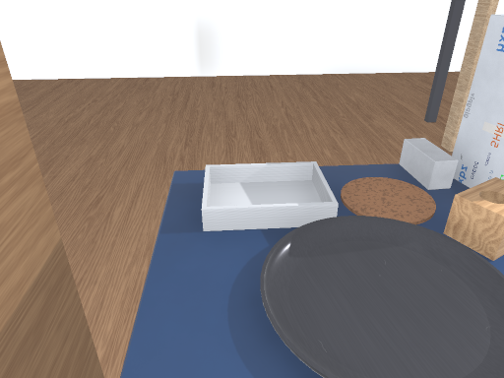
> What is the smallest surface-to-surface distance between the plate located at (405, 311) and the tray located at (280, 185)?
about 0.8 cm
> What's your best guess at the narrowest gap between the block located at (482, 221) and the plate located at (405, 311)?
about 2.5 cm
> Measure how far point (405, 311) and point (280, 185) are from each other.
about 21.8 cm
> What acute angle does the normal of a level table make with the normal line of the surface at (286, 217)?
about 90 deg
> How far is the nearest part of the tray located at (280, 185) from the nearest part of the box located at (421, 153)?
about 12.9 cm
